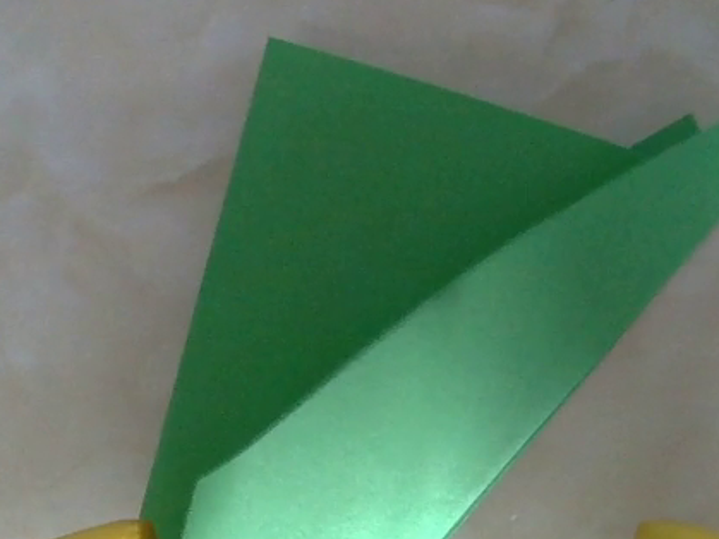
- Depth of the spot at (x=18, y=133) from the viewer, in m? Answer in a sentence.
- Along the camera's viewing axis, the spot at (x=18, y=133) is 0.116 m out.
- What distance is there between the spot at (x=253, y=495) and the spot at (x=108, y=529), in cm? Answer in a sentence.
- Taking depth into account, the spot at (x=253, y=495) and the spot at (x=108, y=529) are 2.3 cm apart.
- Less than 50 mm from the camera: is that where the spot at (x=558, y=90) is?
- No
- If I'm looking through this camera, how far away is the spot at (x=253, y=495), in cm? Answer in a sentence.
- Relative to the camera, the spot at (x=253, y=495) sits at a depth of 7.7 cm.
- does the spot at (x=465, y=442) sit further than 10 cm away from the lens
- No
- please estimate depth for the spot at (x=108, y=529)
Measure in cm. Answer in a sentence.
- The camera sees the spot at (x=108, y=529) at a depth of 8.6 cm.
